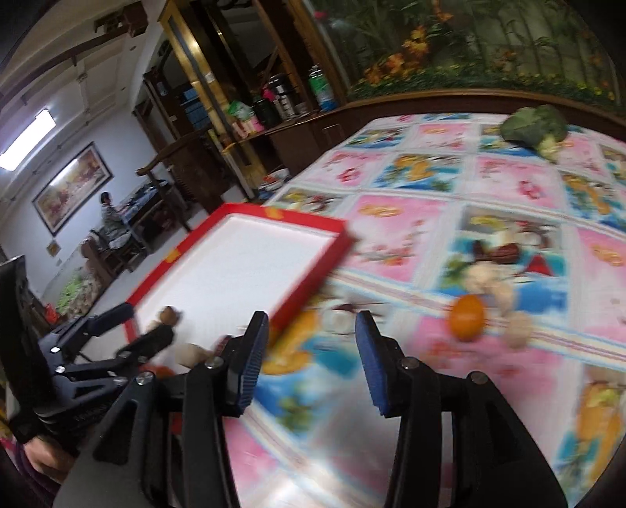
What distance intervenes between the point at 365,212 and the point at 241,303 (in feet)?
0.599

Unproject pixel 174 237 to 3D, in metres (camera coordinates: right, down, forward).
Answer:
(-1.959, -0.294, 3.073)

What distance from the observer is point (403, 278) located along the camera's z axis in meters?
0.197

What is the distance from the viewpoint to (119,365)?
0.100m

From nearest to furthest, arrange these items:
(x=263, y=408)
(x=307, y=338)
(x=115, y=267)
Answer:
(x=263, y=408), (x=307, y=338), (x=115, y=267)

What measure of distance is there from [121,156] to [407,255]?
5.409 m

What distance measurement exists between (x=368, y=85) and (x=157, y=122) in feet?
14.342

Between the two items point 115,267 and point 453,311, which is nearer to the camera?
point 453,311

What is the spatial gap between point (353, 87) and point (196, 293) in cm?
146.7

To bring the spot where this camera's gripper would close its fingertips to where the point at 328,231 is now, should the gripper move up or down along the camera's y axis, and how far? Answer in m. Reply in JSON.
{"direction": "up", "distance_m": 0.066}

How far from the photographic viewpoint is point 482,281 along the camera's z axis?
0.139 meters

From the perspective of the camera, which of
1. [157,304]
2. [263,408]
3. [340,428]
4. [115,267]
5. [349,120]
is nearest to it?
[340,428]

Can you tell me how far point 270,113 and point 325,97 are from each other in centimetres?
46.6

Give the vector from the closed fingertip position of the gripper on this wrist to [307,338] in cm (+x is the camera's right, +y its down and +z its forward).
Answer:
(-0.3, 3.0, 6.2)

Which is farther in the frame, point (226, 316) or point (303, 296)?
point (226, 316)

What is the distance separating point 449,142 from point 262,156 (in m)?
1.970

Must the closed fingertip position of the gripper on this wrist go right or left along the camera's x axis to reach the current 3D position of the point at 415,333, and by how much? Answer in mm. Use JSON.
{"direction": "right", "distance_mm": 75}

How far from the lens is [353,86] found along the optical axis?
1.182m

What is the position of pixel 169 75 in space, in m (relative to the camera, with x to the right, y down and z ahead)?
(-2.342, -3.041, 2.605)

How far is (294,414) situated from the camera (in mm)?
144

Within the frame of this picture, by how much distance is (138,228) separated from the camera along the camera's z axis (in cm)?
302.6

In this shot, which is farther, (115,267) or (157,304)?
(115,267)

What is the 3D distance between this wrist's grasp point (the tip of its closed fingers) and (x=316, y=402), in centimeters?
6.6

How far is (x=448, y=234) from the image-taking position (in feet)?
0.686

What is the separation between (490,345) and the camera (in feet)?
0.398

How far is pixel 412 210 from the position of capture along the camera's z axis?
257mm

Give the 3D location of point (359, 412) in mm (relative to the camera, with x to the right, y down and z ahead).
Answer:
(32, 100, 130)
